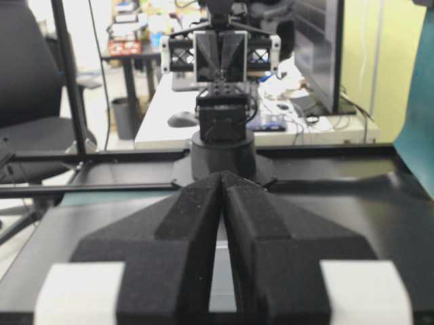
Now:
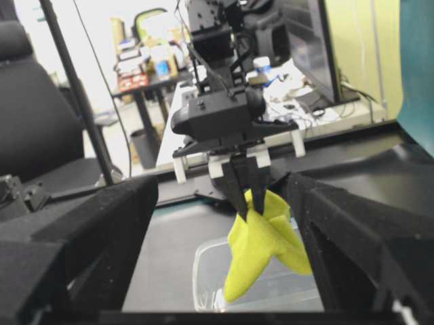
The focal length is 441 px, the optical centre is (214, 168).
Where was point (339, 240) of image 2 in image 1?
on the gripper
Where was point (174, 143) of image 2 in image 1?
[158, 123]
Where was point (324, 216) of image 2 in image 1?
on the gripper
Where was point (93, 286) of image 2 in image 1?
on the gripper
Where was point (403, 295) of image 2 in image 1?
on the gripper
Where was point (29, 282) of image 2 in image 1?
on the gripper
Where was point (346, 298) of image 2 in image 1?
on the gripper
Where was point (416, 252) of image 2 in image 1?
on the gripper
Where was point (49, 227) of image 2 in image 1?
on the gripper
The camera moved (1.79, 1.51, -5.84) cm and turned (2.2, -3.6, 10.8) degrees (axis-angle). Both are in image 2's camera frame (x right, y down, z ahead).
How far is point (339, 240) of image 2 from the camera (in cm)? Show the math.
Same point in image 1: it moves with the camera, so can't triangulate
Depth by eye ~ 10.6 cm
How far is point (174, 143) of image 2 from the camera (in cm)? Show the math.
Same point in image 1: (158, 123)
Lens distortion: small
Without the rotation = (158, 123) rotated by (-2.2, 3.6, -10.8) degrees = (180, 149)
Disparity in x = 180 - 174 = 6 px, too small to triangulate
Depth by eye ~ 130.6 cm
